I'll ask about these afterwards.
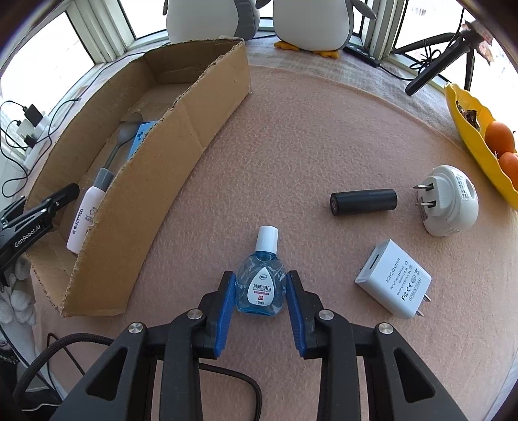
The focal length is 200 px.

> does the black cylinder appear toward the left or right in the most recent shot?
Right
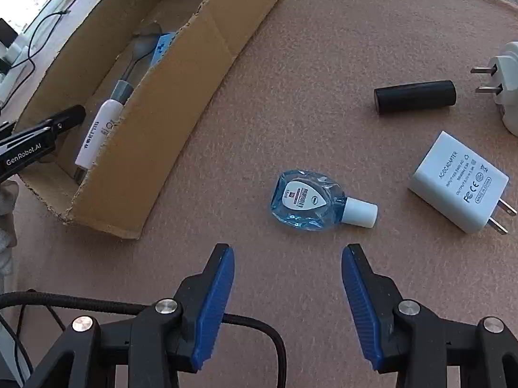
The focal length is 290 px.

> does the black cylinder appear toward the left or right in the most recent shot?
Right
